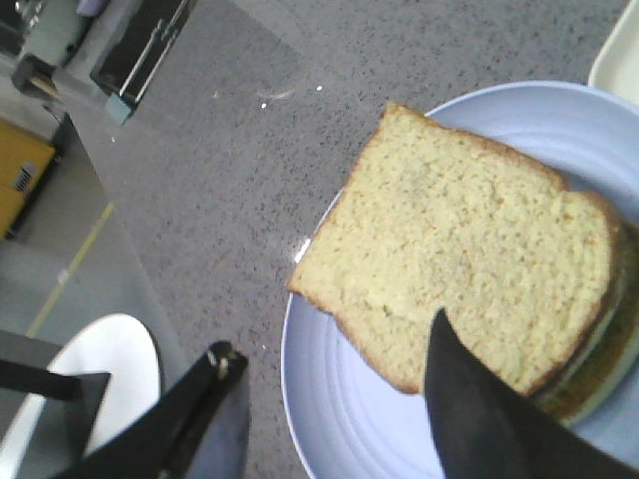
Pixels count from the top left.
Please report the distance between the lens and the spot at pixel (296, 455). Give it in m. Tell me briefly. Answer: About 0.312 m from the camera.
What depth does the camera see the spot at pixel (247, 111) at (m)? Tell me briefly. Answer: Its depth is about 0.538 m.
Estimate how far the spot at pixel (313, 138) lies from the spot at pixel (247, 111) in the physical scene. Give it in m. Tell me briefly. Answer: I get 0.136 m.
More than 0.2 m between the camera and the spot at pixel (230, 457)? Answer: no
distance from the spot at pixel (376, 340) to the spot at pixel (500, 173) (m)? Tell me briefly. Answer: Looks like 0.085 m.
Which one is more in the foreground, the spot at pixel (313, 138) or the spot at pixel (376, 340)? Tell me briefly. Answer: The spot at pixel (376, 340) is closer.
